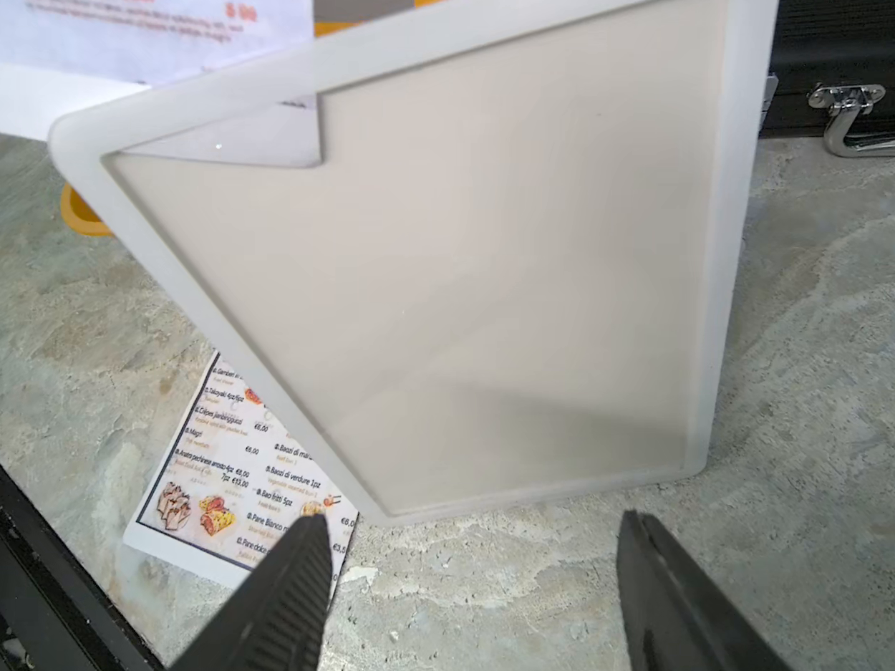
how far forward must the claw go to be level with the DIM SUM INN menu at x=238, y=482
5.3 in

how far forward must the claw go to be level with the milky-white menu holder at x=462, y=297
2.6 in

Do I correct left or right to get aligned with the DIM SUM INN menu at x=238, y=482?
left

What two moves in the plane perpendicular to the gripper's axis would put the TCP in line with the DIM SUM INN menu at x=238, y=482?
left by 5.1 in; down by 5.5 in

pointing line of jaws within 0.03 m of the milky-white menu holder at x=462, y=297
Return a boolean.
true

